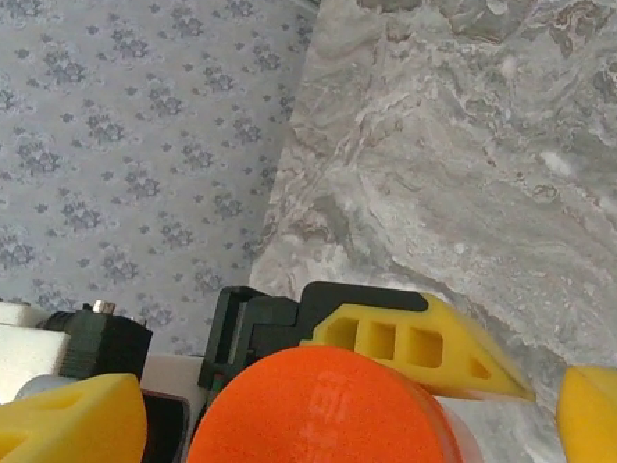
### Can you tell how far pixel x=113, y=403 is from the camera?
Roughly 8.7 cm from the viewpoint.

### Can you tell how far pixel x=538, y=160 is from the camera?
Roughly 43.4 cm from the viewpoint.

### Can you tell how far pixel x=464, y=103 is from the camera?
Roughly 51.1 cm from the viewpoint.

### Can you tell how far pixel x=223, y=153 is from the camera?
Roughly 80.5 cm from the viewpoint.

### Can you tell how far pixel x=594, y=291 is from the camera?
Roughly 37.9 cm from the viewpoint.

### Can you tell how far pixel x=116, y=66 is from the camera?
Roughly 70.8 cm from the viewpoint.

